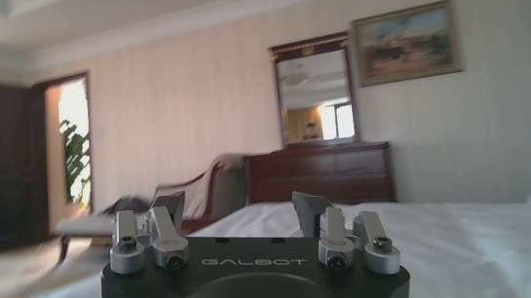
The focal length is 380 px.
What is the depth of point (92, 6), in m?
3.782
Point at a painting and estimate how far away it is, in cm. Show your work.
Pixel: (404, 42)
Opposite edges: (398, 10), (410, 79)
Size in the image = sqrt((410 - 398)^2 + (79 - 10)^2) = 70 px
Real size: about 60.8 cm
Distance = focal length * real size / size in the image = 380 * 60.8 / 70 = 330.1 cm
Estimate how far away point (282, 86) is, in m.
3.649
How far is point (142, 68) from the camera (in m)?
4.376
